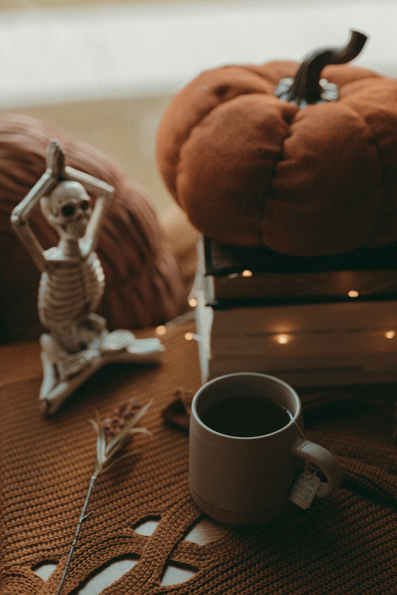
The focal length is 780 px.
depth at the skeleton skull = 57.6 cm
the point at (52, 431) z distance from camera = 62.6 cm
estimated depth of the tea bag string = 50.9 cm
